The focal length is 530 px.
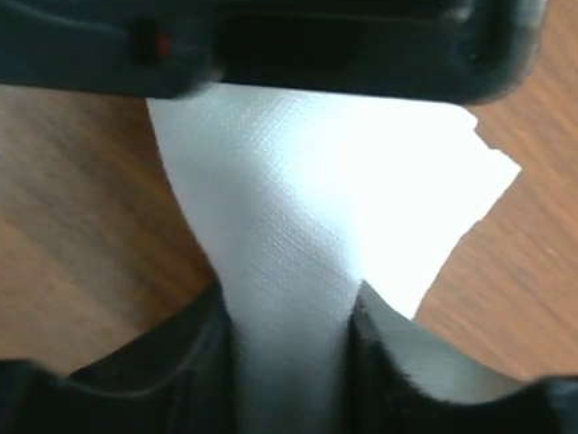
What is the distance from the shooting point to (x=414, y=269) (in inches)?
6.16

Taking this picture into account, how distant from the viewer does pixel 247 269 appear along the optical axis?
112 millimetres

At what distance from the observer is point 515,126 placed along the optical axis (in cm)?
15.8

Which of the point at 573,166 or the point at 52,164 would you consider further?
the point at 573,166

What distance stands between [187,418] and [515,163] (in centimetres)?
13.2

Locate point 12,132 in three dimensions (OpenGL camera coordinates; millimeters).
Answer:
(-72, 22, -136)

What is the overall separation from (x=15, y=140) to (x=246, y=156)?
0.228ft

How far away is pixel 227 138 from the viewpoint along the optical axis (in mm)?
106

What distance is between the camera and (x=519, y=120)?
0.158 m

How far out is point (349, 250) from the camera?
118mm

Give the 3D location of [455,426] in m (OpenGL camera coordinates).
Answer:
(0.015, -0.019, -0.047)

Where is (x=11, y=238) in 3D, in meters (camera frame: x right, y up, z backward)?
(-0.074, -0.006, -0.140)

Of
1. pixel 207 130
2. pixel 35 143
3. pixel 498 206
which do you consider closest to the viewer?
pixel 207 130

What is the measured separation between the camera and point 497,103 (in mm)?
156

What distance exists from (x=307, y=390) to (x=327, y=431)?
0.42 inches

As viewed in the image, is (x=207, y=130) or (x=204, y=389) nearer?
(x=204, y=389)

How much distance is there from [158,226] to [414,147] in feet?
0.246

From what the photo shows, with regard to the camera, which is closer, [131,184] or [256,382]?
[256,382]

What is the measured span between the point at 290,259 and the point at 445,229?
0.066 metres

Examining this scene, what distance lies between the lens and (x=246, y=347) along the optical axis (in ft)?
0.369

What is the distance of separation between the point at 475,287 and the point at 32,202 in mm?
133

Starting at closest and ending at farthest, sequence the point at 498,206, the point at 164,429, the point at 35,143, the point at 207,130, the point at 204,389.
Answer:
the point at 164,429 → the point at 204,389 → the point at 207,130 → the point at 35,143 → the point at 498,206

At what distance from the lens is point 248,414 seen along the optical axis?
4.47 inches
